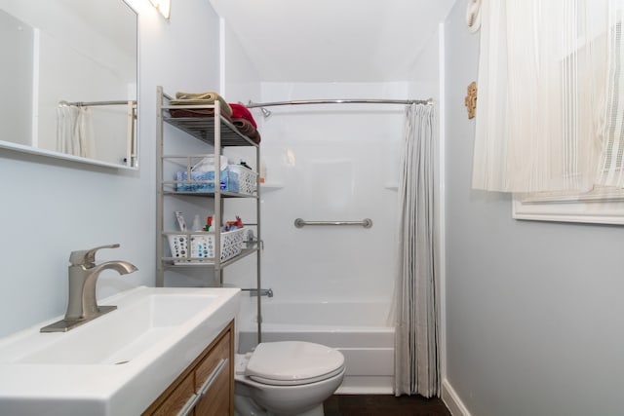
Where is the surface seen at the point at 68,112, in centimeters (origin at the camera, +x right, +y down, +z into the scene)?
(-65, -26, 83)

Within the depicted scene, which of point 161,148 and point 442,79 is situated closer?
point 161,148

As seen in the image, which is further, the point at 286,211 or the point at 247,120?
the point at 286,211

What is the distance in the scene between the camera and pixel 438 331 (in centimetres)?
192

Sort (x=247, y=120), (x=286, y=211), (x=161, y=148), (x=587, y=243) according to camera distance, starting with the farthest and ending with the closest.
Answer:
(x=286, y=211) > (x=247, y=120) > (x=161, y=148) > (x=587, y=243)

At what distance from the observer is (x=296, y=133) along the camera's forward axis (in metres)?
2.83

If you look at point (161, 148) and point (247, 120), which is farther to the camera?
point (247, 120)

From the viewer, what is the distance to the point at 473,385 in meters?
1.55

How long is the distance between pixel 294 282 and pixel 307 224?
1.73 feet

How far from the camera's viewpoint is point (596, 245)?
0.83m

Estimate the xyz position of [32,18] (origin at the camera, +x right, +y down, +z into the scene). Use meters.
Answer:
(-0.67, -0.45, 0.75)

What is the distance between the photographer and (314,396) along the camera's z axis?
1.38 metres

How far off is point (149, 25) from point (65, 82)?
529 mm

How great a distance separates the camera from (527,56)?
94cm

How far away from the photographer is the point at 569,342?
93cm

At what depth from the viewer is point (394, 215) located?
279 cm

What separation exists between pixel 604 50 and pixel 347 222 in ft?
7.01

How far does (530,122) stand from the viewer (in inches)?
37.1

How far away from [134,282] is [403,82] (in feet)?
8.60

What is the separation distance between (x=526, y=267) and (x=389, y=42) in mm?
1725

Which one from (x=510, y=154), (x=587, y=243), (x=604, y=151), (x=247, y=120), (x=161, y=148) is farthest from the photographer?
(x=247, y=120)

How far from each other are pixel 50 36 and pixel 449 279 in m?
2.03

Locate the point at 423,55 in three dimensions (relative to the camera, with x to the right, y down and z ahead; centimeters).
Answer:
(80, -110, 225)
